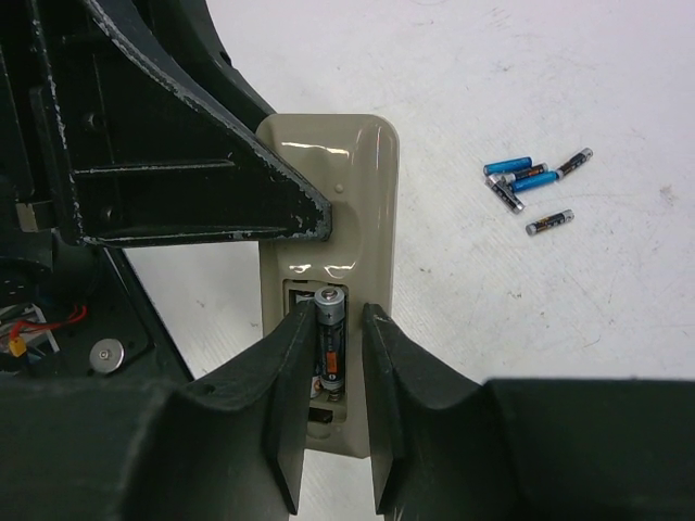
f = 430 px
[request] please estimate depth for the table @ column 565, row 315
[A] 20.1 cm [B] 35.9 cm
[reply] [B]
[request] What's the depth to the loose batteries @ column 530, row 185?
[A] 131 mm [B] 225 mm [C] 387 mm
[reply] [C]
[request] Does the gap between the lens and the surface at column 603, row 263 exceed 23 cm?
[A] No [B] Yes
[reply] [B]
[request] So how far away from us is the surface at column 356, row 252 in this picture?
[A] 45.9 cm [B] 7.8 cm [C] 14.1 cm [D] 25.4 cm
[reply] [C]
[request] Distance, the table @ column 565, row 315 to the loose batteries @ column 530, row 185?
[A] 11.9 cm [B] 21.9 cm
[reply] [A]
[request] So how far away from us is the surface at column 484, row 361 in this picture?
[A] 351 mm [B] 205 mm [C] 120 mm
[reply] [A]
